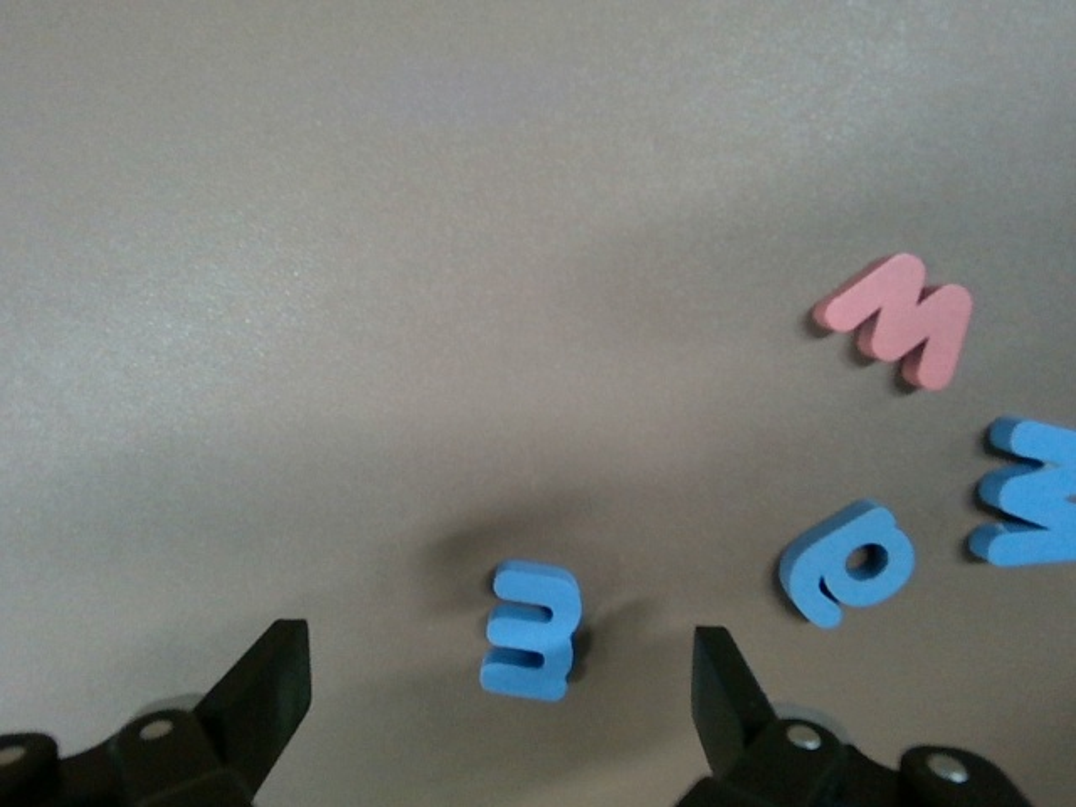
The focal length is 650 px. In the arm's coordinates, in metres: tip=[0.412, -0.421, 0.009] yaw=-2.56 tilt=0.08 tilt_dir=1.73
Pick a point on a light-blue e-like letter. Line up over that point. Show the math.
Light-blue e-like letter: pixel (535, 632)
Going straight down, the gripper lands at: (506, 635)
Error right in the picture: about 0.008 m
Error up in the picture: about 0.001 m
Picture right, in the arm's axes = (cos(yaw), sin(yaw)) = (cos(-2.56), sin(-2.56)) = (-0.836, -0.549)
Picture up, in the arm's axes = (-sin(yaw), cos(yaw)) = (0.549, -0.836)
Move = error right * picture right + error up * picture up = 0.008 * (-0.836, -0.549) + 0.001 * (0.549, -0.836) = (-0.006, -0.005) m
Goal = tip + move = (0.412, -0.421) + (-0.006, -0.005) = (0.406, -0.426) m
Distance to move = sqrt((-0.006)^2 + (-0.005)^2) = 0.008 m
Lined up before the move (within 0.02 m)? 0.008 < 0.02, so yes
